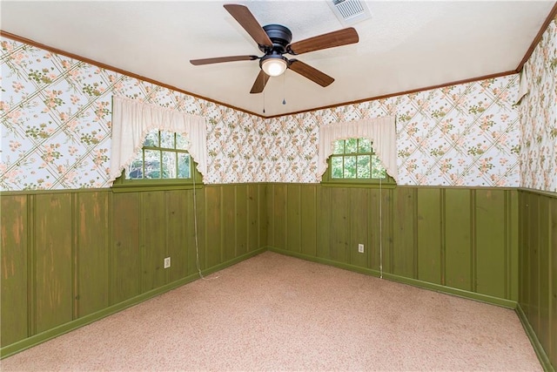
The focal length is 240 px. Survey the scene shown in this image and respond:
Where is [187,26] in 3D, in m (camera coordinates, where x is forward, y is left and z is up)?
(1.77, 0.66, 1.16)

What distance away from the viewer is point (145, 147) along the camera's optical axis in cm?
271

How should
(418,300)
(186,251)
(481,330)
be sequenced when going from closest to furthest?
(481,330), (418,300), (186,251)

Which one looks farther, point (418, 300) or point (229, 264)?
point (229, 264)

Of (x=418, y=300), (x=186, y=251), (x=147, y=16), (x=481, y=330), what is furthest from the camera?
(x=186, y=251)

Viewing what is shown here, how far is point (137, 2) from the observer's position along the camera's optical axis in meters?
1.54

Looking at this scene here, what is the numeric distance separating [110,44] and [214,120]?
5.05ft

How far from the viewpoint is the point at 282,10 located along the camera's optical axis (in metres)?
1.60

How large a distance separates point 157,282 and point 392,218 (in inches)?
117

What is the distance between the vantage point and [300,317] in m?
2.31

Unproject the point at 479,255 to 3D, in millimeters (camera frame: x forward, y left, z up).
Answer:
(2639, -2174, -755)

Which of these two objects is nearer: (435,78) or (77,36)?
(77,36)

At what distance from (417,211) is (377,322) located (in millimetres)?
1450

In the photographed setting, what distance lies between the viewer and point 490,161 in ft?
8.54

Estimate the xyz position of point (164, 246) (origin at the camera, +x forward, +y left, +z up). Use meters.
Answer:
(2.89, 1.35, -0.71)

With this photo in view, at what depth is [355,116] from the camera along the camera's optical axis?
11.3 feet

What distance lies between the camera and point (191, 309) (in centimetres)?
246

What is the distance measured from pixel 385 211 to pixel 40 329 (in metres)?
3.65

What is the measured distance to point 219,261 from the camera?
352 cm

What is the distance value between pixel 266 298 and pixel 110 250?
1667 millimetres

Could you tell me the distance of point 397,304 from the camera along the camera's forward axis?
255cm

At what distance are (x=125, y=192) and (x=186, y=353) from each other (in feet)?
5.37

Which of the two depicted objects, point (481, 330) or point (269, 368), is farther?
point (481, 330)
